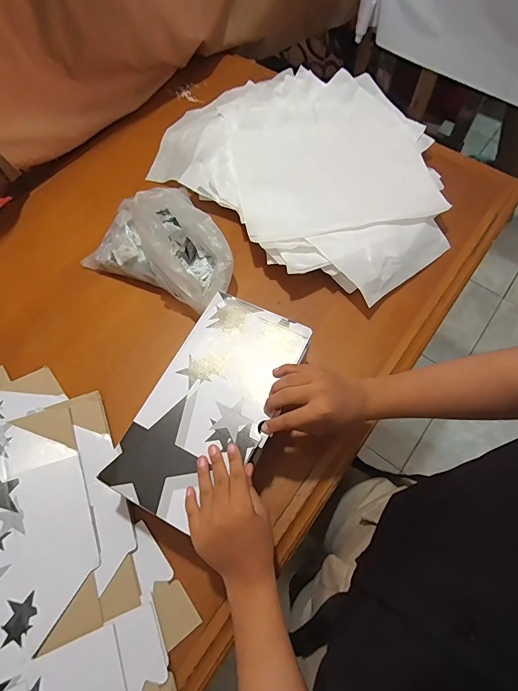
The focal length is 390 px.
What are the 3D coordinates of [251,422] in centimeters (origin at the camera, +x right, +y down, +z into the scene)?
(-0.9, 9.3, 46.6)

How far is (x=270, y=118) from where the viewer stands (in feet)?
2.47

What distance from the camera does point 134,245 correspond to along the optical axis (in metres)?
0.63

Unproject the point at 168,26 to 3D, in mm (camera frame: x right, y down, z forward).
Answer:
(-173, -609, 739)

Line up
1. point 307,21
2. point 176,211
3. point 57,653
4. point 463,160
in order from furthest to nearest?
point 307,21
point 463,160
point 176,211
point 57,653

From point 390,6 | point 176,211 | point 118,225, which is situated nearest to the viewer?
point 176,211

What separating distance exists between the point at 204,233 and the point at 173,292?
0.10 metres

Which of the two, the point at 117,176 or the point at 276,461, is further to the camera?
the point at 117,176

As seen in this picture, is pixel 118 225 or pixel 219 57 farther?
pixel 219 57

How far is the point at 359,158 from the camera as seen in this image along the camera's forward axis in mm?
697

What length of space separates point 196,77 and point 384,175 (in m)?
0.54

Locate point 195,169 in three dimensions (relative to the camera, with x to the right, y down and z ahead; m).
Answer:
(-0.116, -0.323, 0.710)

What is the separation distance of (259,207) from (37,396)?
468 mm

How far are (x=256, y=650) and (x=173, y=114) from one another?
952 millimetres

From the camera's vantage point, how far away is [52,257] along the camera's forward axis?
700mm

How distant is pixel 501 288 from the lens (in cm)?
153.6

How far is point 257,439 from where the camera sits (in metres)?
0.46

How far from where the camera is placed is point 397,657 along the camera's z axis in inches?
12.80

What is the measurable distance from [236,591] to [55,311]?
1.714 feet

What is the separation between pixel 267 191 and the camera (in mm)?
691

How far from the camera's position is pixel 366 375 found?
0.59 m

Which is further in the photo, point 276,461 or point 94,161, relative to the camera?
point 94,161

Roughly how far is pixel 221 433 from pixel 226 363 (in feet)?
0.29
